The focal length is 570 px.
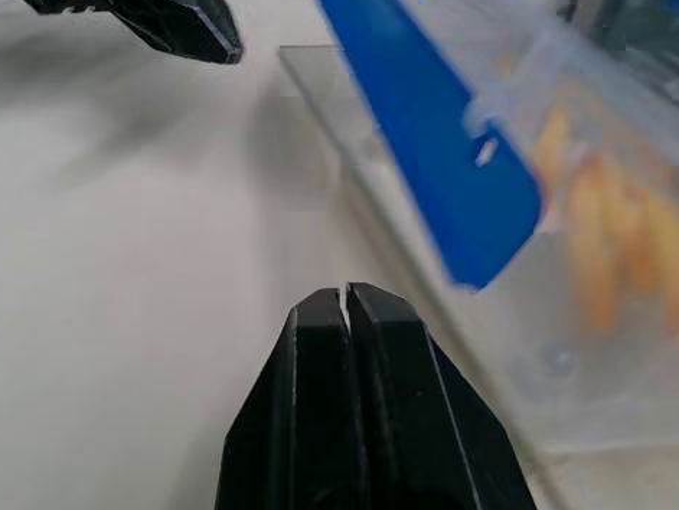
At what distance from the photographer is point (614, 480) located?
149mm

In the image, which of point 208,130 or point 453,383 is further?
point 208,130

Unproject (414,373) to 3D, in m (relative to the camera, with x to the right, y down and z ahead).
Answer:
(0.009, 0.014, 0.069)

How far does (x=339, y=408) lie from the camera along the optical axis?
0.209 ft

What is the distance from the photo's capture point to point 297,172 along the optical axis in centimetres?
23.7

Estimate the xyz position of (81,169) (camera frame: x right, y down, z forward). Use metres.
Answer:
(-0.100, -0.033, 0.216)

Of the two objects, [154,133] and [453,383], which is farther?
[154,133]

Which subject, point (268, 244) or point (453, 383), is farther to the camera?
point (268, 244)

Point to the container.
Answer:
(586, 172)

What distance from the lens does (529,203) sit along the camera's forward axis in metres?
0.128

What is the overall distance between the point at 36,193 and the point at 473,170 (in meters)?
0.158

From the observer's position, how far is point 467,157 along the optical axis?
5.65 inches

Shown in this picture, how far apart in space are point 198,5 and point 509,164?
0.414 ft

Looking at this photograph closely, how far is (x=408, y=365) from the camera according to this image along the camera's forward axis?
0.229ft

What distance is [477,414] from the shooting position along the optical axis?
67mm

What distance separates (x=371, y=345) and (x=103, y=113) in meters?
0.214

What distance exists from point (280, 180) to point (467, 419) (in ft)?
0.584

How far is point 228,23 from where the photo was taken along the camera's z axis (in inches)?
8.07
